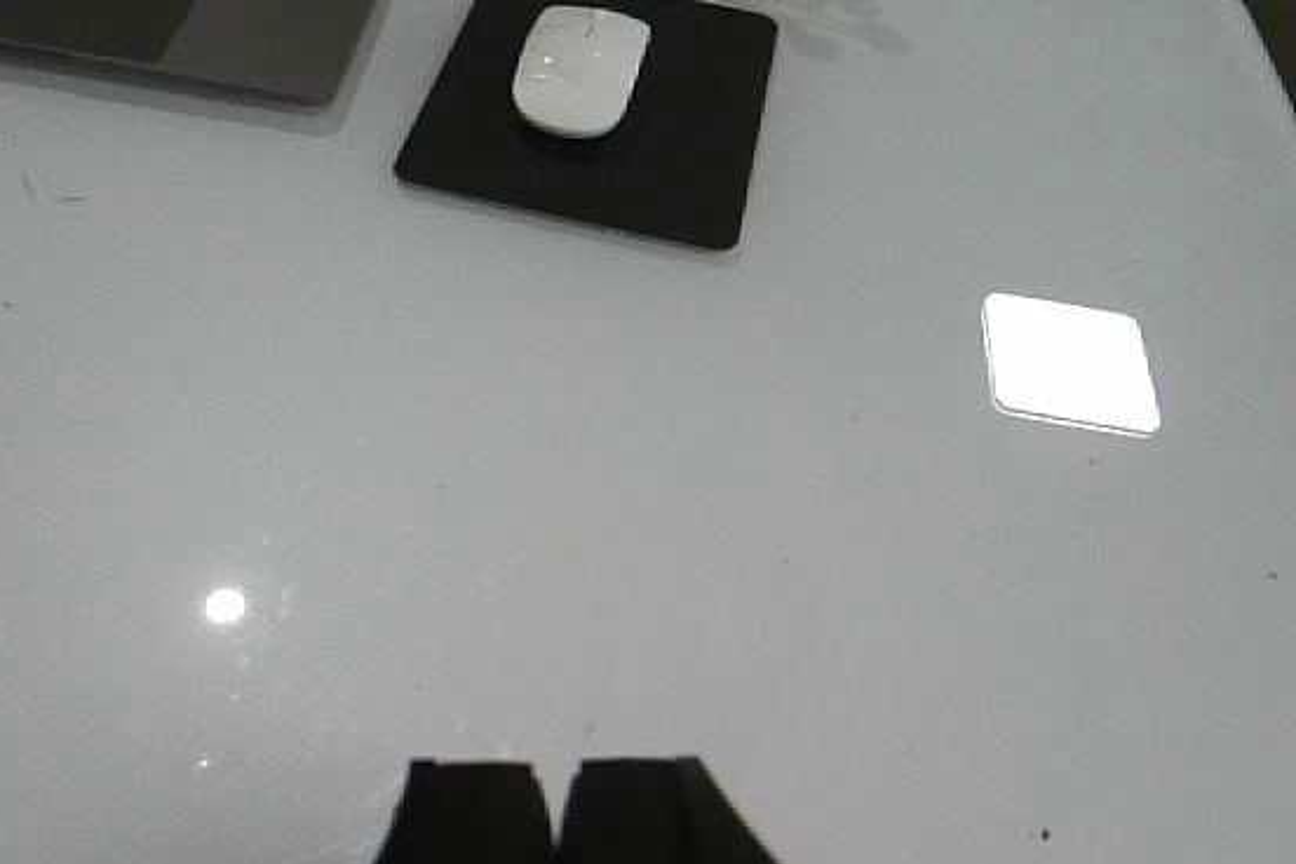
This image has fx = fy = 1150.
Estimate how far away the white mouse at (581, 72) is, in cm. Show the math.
Actual span ≈ 5.8 cm
Opposite edges: (521, 53), (633, 88)
Span in pixels = √((633 - 521)² + (88 - 53)²) = 117 px
Distance = focal length · actual span / span in pixels = 1150 · 5.8 / 117 = 57.0 cm
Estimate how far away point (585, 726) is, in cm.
38.3
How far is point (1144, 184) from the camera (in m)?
0.599
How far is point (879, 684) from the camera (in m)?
0.404
